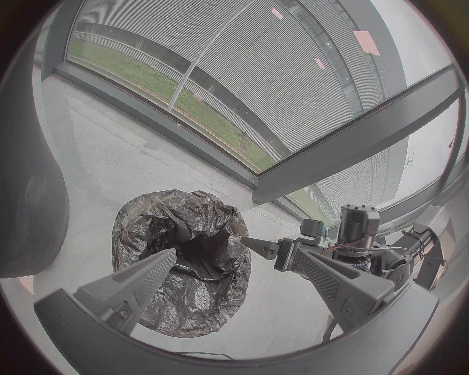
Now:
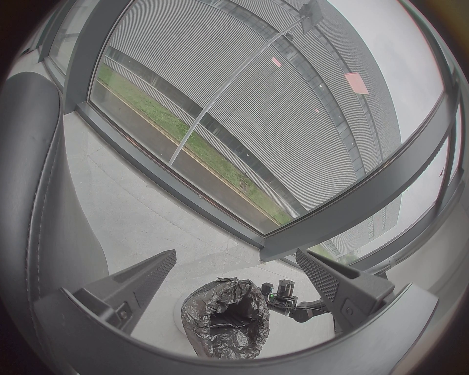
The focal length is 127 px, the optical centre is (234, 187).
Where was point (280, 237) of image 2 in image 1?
[274, 175]
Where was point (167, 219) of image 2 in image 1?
[139, 148]
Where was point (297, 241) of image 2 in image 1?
[295, 177]
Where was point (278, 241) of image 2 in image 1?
[273, 179]
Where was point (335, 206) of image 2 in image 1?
[338, 137]
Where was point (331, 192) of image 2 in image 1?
[334, 119]
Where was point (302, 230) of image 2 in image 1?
[300, 164]
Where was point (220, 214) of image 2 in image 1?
[203, 144]
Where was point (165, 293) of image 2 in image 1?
hidden
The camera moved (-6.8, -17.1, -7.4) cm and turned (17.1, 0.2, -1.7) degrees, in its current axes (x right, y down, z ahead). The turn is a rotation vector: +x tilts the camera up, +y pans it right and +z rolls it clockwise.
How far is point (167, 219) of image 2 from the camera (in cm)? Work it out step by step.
Same point in image 1: (139, 148)
Lens distortion: too large to triangulate
Depth ≈ 49.4 cm
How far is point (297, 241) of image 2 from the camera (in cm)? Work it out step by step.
Same point in image 1: (295, 177)
Lens distortion: too large to triangulate
Depth ≈ 61.0 cm
